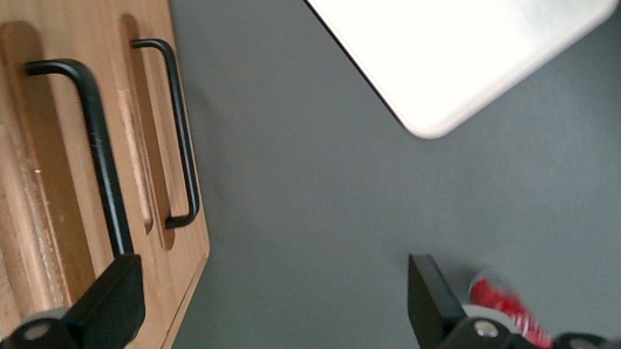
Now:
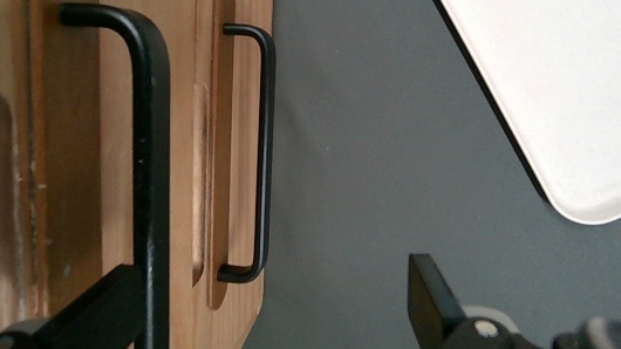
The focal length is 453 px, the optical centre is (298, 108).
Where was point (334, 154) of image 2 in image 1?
[242, 120]
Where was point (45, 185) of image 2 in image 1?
[39, 171]
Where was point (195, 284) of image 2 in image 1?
[148, 232]
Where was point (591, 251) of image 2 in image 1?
[440, 155]
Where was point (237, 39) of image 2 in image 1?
[143, 50]
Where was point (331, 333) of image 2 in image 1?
[268, 259]
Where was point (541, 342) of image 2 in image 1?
[419, 228]
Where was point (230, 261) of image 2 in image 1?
[173, 214]
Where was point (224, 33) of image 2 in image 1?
[133, 47]
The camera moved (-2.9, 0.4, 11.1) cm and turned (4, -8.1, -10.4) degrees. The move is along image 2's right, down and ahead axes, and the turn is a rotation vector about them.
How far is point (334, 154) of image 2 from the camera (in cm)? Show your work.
Match in image 1: (242, 120)
Lens distortion: small
Corrected for the turn = (242, 120) rotated by (-4, 8.1, 10.4) degrees = (302, 147)
Shift in x = 302 - 334 = -32 px
Pixels from centre = 302 - 298 = 4 px
Depth = (focal length · move right - pixels from centre · move ahead) / shift = (453 · (-2.9) - 4 · 11.1) / (-32) = (-1313.7 - 44.4) / (-32) = -1358.1 / (-32) = 42.4 cm
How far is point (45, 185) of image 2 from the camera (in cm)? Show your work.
Match in image 1: (39, 171)
Lens distortion: small
Corrected for the turn = (39, 171) rotated by (-4, 8.1, 10.4) degrees = (107, 158)
Shift in x = 107 - 45 = 62 px
Pixels from centre = 107 - 298 = -191 px
Depth = (focal length · move right - pixels from centre · move ahead) / shift = (453 · (-2.9) - (-191) · 11.1) / 62 = (-1313.7 - (-2120.1)) / 62 = 806.4 / 62 = 13.0 cm
